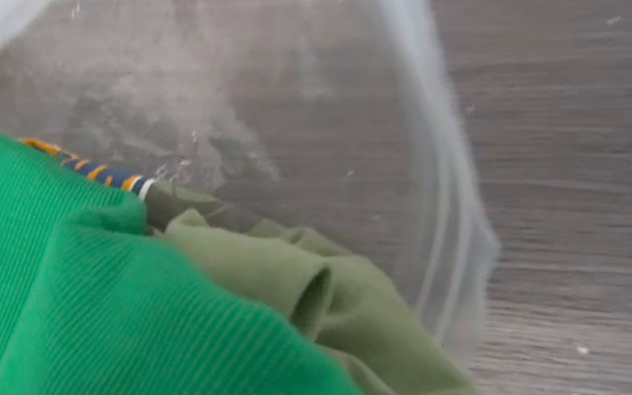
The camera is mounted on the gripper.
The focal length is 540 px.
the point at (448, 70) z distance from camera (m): 0.207
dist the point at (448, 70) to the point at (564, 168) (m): 0.048
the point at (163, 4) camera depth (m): 0.218
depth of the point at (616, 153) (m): 0.199
